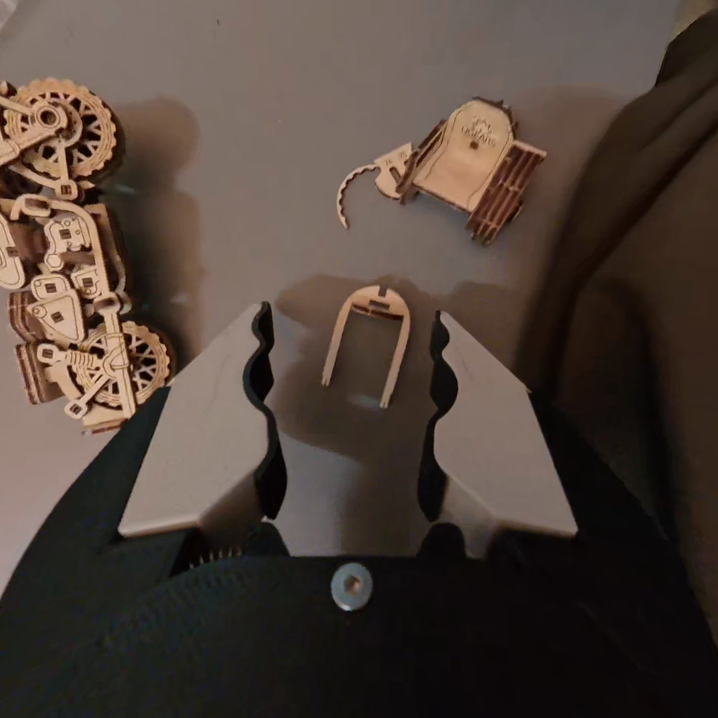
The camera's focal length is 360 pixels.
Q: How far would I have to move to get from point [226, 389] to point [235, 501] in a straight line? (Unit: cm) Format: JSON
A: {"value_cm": 3.3}
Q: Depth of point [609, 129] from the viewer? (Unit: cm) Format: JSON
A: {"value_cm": 16.9}
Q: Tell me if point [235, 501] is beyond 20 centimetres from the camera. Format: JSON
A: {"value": false}
